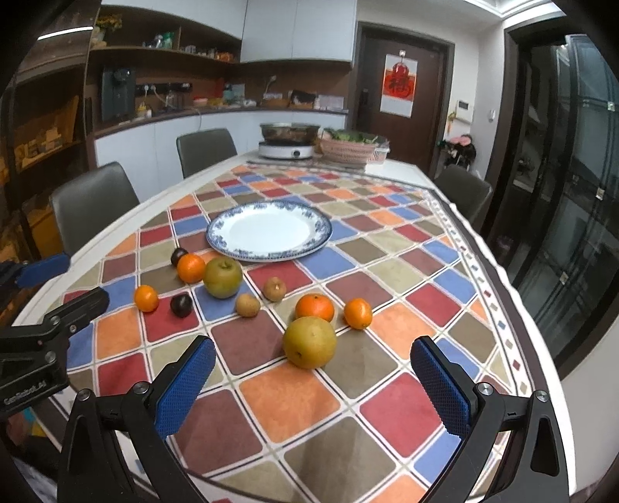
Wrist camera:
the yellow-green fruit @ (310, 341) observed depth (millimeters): 192
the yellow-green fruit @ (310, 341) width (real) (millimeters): 48
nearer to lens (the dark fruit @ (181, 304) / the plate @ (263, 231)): dark fruit
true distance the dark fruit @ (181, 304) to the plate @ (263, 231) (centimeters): 20.9
